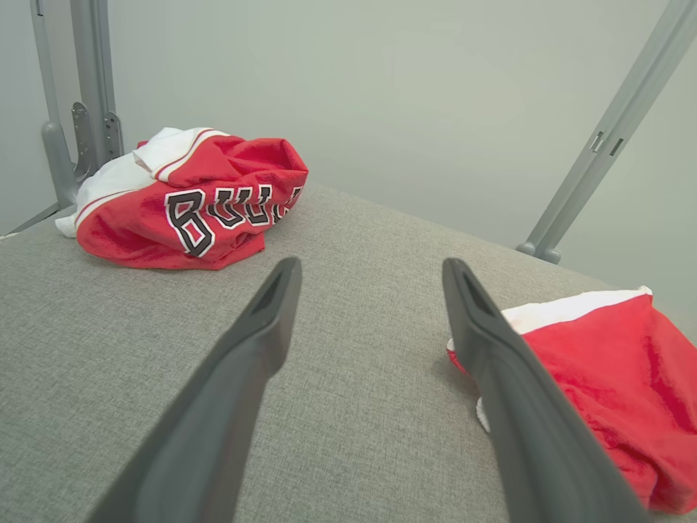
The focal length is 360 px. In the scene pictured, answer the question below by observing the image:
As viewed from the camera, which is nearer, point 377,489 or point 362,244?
point 377,489

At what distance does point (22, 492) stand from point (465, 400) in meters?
0.235

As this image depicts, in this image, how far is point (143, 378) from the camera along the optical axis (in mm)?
200

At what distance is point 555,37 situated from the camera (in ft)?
1.717

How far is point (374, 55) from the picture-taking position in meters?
0.574

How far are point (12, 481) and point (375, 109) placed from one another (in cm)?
62.5

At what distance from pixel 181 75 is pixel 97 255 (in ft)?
1.726

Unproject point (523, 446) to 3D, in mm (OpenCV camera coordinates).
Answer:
(31, 33, 62)

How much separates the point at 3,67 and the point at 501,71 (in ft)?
2.444

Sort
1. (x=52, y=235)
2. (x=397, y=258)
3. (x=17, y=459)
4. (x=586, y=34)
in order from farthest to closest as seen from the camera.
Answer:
(x=586, y=34) > (x=397, y=258) > (x=52, y=235) > (x=17, y=459)

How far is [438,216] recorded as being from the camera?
708 mm

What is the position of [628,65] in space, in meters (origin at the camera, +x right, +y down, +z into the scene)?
(0.453, -0.317, 0.529)

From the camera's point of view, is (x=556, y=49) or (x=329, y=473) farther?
(x=556, y=49)

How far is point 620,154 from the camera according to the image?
60.0cm

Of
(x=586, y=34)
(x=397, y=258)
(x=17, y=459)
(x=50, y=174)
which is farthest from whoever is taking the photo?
(x=50, y=174)

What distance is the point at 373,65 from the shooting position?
58.1 cm

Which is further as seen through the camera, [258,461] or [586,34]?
[586,34]

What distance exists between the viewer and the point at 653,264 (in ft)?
2.281

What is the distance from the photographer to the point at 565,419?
0.203ft

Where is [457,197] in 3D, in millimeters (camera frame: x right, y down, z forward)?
(213, -126, 682)

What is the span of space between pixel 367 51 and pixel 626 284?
0.708 m

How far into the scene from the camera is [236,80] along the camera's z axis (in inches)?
24.56

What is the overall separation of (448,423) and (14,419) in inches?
9.07
